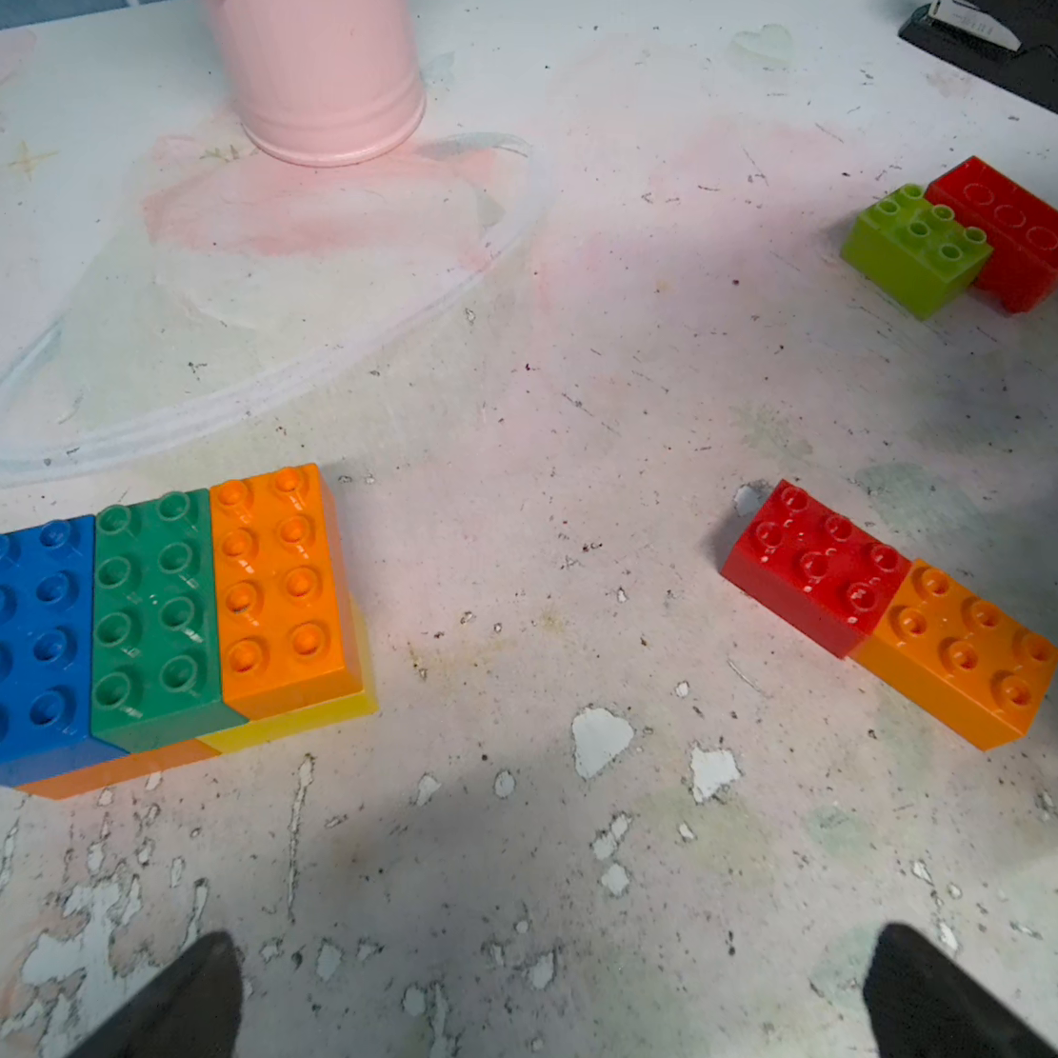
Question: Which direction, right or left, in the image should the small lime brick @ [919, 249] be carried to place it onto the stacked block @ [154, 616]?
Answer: left

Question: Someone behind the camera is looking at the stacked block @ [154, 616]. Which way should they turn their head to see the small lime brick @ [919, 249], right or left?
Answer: right

